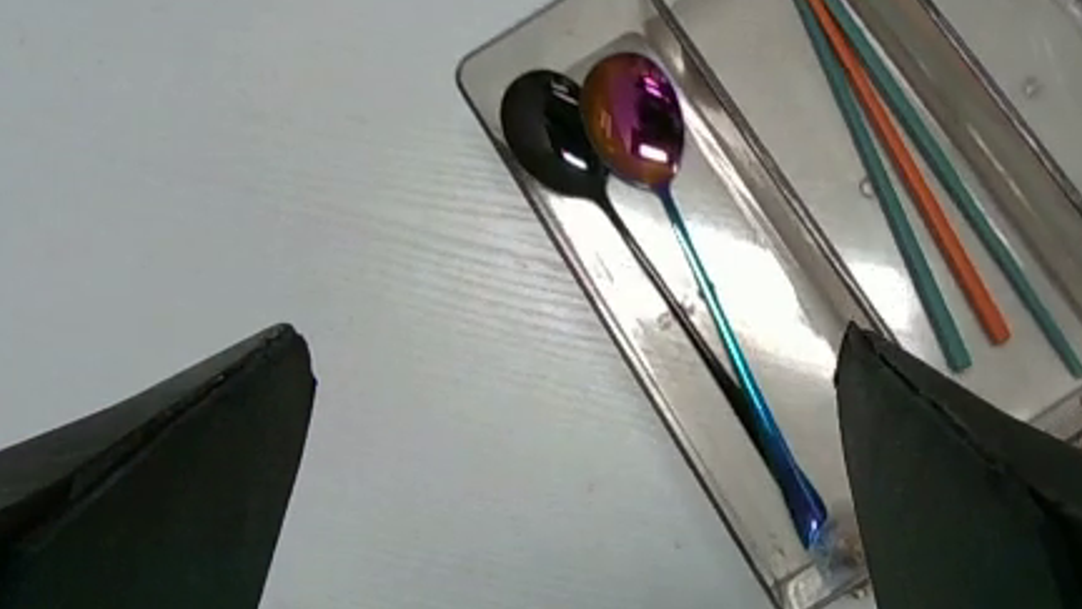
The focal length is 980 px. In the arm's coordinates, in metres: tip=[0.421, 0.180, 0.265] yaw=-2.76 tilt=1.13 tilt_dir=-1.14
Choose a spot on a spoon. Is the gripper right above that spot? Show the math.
Spoon: at (627, 101)
Spot straight below the gripper: (670, 432)
Gap right in the image ≈ -0.013 m
Gap up in the image ≈ 0.126 m
Image right, in the arm's axes = (cos(yaw), sin(yaw)) = (cos(-2.76), sin(-2.76)) = (-0.928, -0.372)
Image up, in the arm's axes = (-sin(yaw), cos(yaw)) = (0.372, -0.928)
Move = gap right × image right + gap up × image up = -0.013 × (-0.928, -0.372) + 0.126 × (0.372, -0.928) = (0.059, -0.112) m
Target = tip + move = (0.421, 0.180) + (0.059, -0.112) = (0.480, 0.068) m
Distance to move = √(0.059² + (-0.112)²) = 0.127 m
Lined up (within 0.02 m)? 0.127 ≥ 0.02, so no
